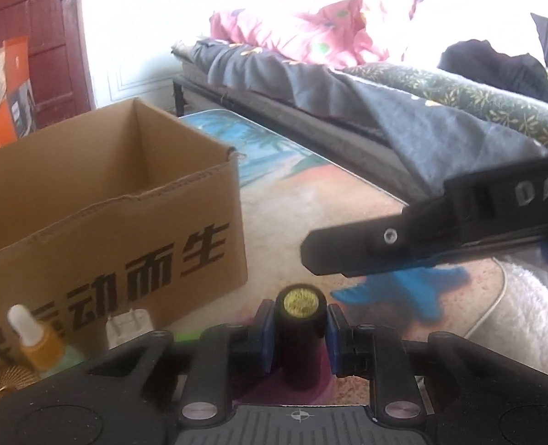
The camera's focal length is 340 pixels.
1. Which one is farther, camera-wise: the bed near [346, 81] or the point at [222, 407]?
bed near [346, 81]
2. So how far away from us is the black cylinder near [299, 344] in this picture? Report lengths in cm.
12.9
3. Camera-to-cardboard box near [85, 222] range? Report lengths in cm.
15.3
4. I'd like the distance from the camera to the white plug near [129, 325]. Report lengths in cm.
17.2
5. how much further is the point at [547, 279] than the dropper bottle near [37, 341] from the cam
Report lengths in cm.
12.3
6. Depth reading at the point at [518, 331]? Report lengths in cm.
20.7
